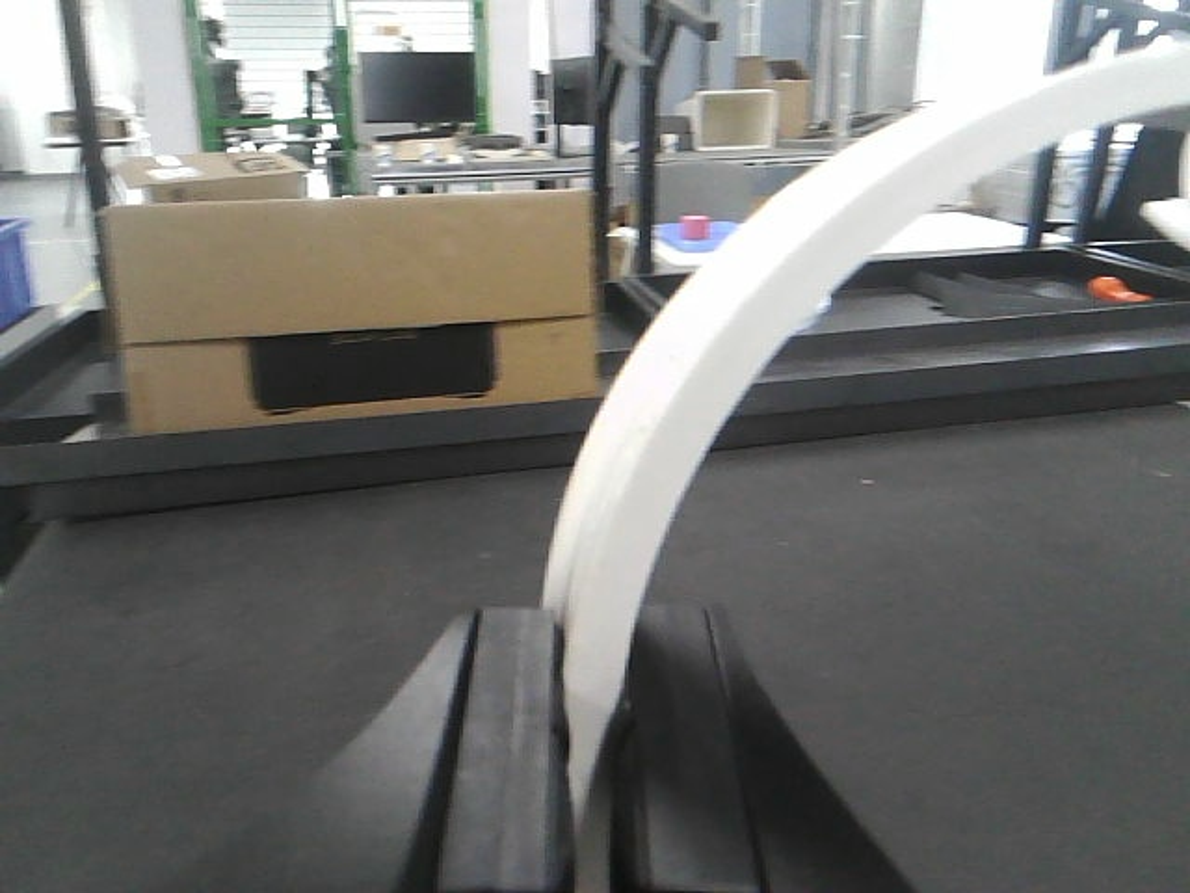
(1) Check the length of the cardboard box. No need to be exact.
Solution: Approx. 0.43 metres
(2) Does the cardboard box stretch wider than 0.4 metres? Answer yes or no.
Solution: No
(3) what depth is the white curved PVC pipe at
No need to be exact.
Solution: Approx. 0.09 metres
